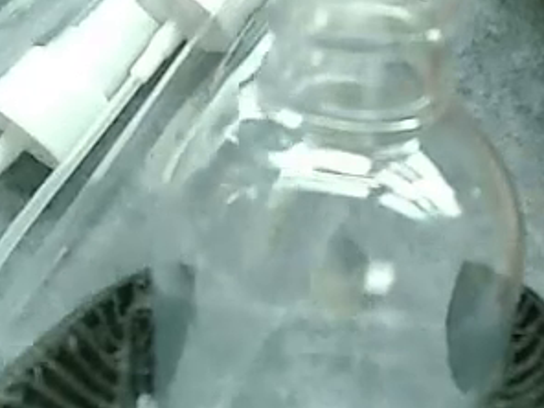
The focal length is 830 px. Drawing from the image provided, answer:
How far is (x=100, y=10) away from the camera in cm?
18.1

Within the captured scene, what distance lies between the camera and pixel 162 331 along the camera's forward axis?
0.120 metres

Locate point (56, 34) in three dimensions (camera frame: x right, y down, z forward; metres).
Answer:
(-0.050, -0.039, 0.190)

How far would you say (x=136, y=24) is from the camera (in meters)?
0.178

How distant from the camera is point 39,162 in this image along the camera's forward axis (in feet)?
0.592

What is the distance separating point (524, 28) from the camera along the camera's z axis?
185mm

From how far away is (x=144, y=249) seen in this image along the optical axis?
0.570 ft

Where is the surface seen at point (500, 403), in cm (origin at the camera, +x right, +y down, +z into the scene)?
(2.7, 2.4, 10.2)

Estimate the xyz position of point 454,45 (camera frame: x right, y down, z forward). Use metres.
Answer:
(0.041, -0.036, 0.184)

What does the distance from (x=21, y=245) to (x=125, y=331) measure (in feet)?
0.241

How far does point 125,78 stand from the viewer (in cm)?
18.1

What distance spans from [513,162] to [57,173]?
0.097 meters

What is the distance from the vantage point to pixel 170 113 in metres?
0.183

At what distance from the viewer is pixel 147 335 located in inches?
4.55

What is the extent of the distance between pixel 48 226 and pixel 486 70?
0.101 m
